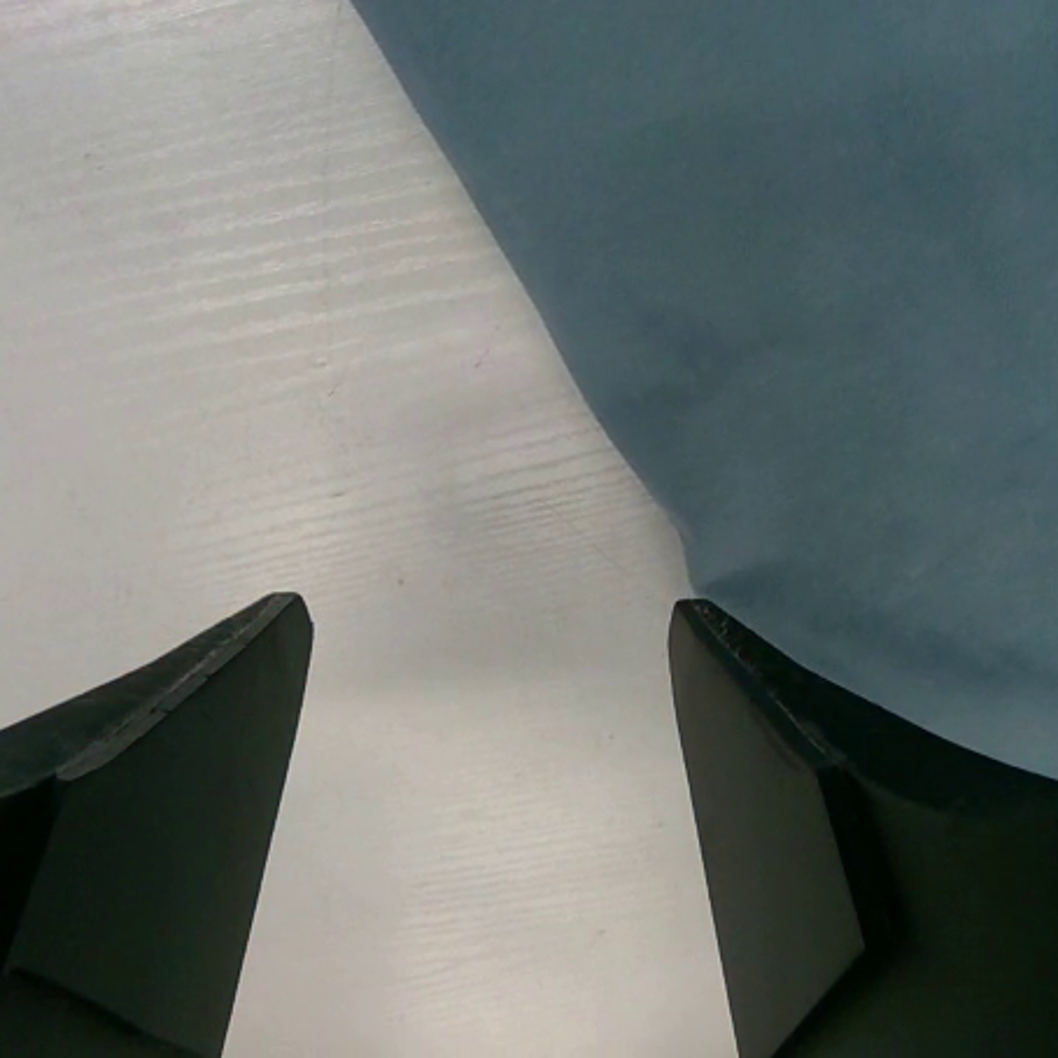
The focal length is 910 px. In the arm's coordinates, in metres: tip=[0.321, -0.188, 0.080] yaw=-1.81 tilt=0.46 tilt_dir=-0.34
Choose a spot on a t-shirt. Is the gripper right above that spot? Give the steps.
T-shirt: at (905, 290)
Spot straight below the gripper: (484, 475)
Error right in the image ≈ 0.085 m
Error up in the image ≈ 0.043 m
Image right, in the arm's axes = (cos(yaw), sin(yaw)) = (cos(-1.81), sin(-1.81)) = (-0.237, -0.972)
Image up, in the arm's axes = (-sin(yaw), cos(yaw)) = (0.972, -0.237)
Move = error right × image right + error up × image up = 0.085 × (-0.237, -0.972) + 0.043 × (0.972, -0.237) = (0.022, -0.093) m
New position = tip + move = (0.321, -0.188) + (0.022, -0.093) = (0.343, -0.281) m
Distance to move = √(0.022² + (-0.093)²) = 0.096 m
Lined up (within 0.02 m)? 0.096 ≥ 0.02, so no
